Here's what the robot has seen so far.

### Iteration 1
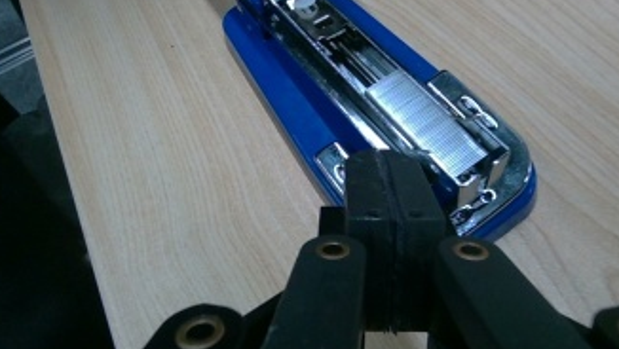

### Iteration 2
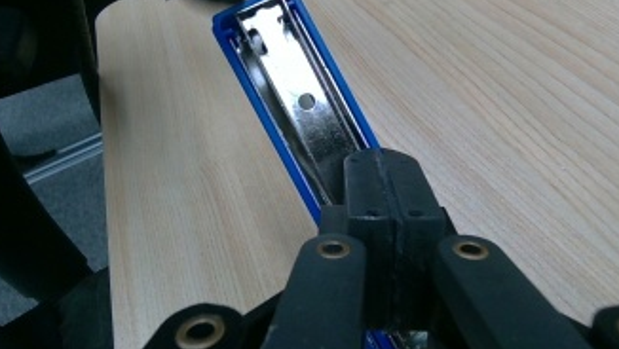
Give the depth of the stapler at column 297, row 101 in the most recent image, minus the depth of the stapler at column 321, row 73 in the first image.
-3.4 cm

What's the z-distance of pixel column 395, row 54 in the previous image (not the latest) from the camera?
14.5 cm

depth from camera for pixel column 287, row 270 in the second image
16.9 cm

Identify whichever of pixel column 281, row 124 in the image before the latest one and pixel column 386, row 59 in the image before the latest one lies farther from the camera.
pixel column 281, row 124 in the image before the latest one

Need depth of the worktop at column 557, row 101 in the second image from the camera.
18.5 cm

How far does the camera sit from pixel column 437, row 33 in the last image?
23.7 cm

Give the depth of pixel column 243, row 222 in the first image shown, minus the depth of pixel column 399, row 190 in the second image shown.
5.9 cm

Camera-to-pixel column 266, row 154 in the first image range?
15.0 cm

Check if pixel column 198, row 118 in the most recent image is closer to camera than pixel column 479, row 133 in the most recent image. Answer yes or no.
no

